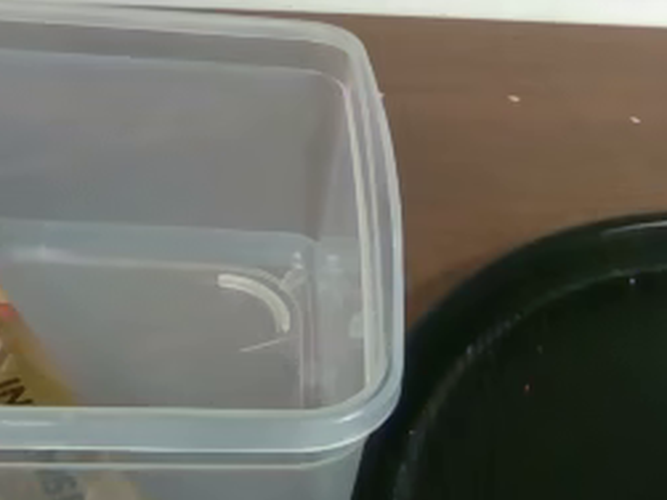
Tell me the distance from the viewpoint to pixel (190, 155).
Options: 22 cm | 33 cm
Answer: 33 cm
Which one is closer to the lens, pixel (211, 488) or pixel (535, 176), in this image?
Options: pixel (211, 488) | pixel (535, 176)
Answer: pixel (211, 488)
Work out how far pixel (312, 363) is from the camera's viewpoint.
Options: 31 cm | 44 cm
Answer: 31 cm
Not the pixel distance, the real one: how far is pixel (102, 14) from pixel (312, 363)?
Options: 14 cm | 6 cm
Answer: 14 cm
Please tell me the depth of pixel (102, 14) as seen from the camera.
Options: 30 cm | 14 cm | 7 cm | 62 cm
Answer: 30 cm
Are the camera and pixel (3, 363) separated by more than 10 cm?
Options: Yes | No
Answer: Yes
Pixel (450, 482) is how far from the camera?
Options: 57 cm | 27 cm | 19 cm | 39 cm
Answer: 27 cm
